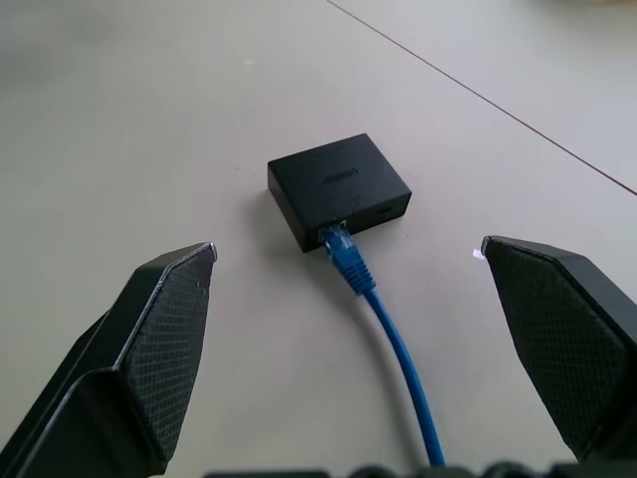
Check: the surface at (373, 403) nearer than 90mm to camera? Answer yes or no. no
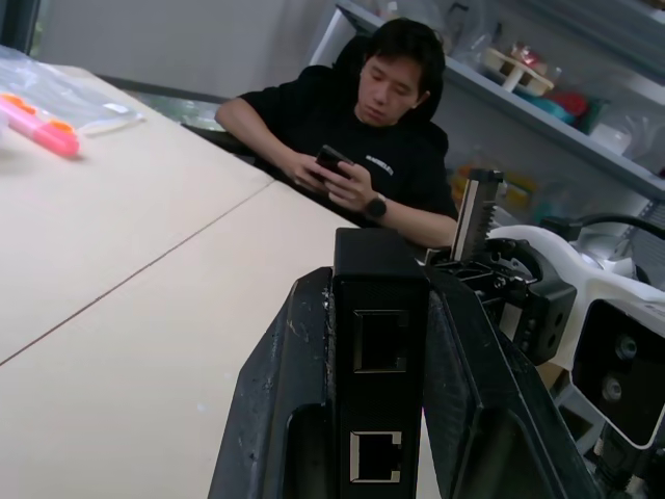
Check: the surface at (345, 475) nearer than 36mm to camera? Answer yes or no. no
